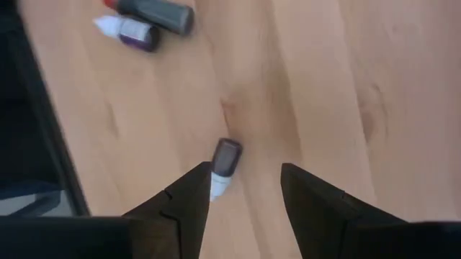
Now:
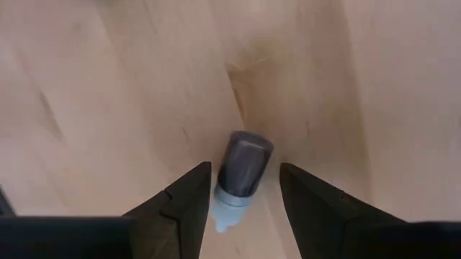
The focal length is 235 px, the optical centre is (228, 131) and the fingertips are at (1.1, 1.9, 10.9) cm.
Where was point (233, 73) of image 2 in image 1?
[224, 104]
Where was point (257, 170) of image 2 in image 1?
[232, 160]
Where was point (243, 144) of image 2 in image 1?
[225, 145]
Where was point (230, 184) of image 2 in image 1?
[217, 167]
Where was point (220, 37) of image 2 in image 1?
[218, 81]
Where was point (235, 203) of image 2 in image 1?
[220, 181]
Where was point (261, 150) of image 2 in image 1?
[235, 148]
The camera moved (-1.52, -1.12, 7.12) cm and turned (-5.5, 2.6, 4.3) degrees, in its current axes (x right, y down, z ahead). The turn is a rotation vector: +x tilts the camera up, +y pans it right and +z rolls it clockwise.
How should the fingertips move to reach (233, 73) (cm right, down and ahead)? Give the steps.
Match in image 1: (224, 104)
Lens distortion: small
Corrected for the turn = (224, 104) rotated by (5.5, -2.6, -4.3) degrees = (210, 82)
Disparity in x = 210 - 233 = -23 px
Pixels from centre = 210 - 228 = -18 px
Depth = (focal length * move right - pixels from centre * move ahead) / disparity = (235 * (-1.52) - (-18) * 7.12) / (-23) = (-357.2 - (-128.16)) / (-23) = -229.04 / (-23) = 10.0 cm
Right of the camera = (x - centre x) * depth / focal length = (233 - 228) * 10.0 / 235 = 0.2 cm
Down from the camera = (y - centre y) * depth / focal length = (73 - 131) * 10.0 / 235 = -2.5 cm
From the fingertips = (right, down, depth) - fingertips = (0.2, -2.5, 10.0) - (1.1, 1.9, 10.9) = (-0.9, -4.4, -0.9) cm
Is that point where the fingertips would close? no
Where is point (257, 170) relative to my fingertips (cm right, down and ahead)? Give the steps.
Match in image 1: (232, 160)
Lens distortion: small
Corrected for the turn = (232, 160) rotated by (5.5, -2.6, -4.3) degrees = (223, 137)
Disparity in x = 223 - 257 = -34 px
Pixels from centre = 223 - 228 = -5 px
Depth = (focal length * move right - pixels from centre * move ahead) / disparity = (235 * (-1.52) - (-5) * 7.12) / (-34) = (-357.2 - (-35.6)) / (-34) = -321.6 / (-34) = 9.5 cm
Right of the camera = (x - centre x) * depth / focal length = (257 - 228) * 9.5 / 235 = 1.2 cm
Down from the camera = (y - centre y) * depth / focal length = (170 - 131) * 9.5 / 235 = 1.6 cm
From the fingertips = (right, down, depth) - fingertips = (1.2, 1.6, 9.5) - (1.1, 1.9, 10.9) = (0.1, -0.3, -1.4) cm
Is that point where the fingertips would close? yes
